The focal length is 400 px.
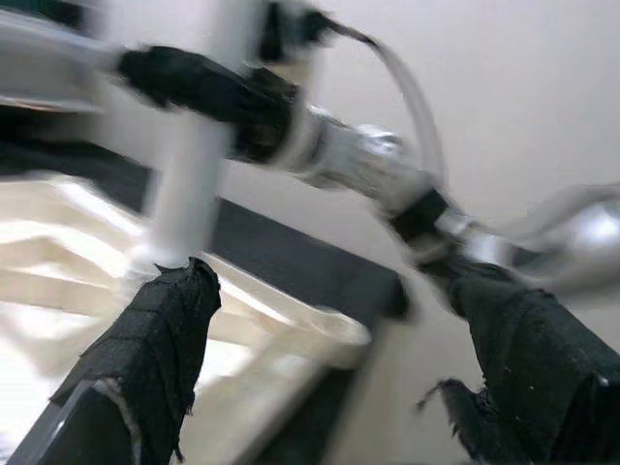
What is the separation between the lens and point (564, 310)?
7.7 centimetres

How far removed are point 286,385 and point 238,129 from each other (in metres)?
0.219

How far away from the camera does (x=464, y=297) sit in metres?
0.098

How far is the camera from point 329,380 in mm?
374

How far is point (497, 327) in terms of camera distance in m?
0.085

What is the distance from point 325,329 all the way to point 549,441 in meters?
0.342

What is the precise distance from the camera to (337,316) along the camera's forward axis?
16.95 inches

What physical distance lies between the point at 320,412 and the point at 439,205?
0.207 m

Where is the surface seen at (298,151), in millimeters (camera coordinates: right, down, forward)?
(-10, -59, 283)

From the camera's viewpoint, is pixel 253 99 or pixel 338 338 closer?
pixel 253 99

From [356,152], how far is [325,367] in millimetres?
208

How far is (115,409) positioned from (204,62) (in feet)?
0.649

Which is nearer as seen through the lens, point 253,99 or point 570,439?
point 570,439

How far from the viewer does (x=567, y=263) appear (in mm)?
279

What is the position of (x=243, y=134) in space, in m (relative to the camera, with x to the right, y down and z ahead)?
(-0.044, -0.064, 0.251)

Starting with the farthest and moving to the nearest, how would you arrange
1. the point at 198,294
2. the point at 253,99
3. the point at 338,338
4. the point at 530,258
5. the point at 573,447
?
1. the point at 338,338
2. the point at 530,258
3. the point at 253,99
4. the point at 198,294
5. the point at 573,447

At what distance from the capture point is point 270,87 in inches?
9.92

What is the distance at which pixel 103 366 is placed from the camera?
6.1cm

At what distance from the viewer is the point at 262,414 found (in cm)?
30.3

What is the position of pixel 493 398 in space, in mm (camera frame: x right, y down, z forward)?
(39, 35, 85)

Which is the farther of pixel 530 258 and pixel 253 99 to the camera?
pixel 530 258

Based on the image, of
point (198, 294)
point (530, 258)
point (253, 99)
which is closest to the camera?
point (198, 294)

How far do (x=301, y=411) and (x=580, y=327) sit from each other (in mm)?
298
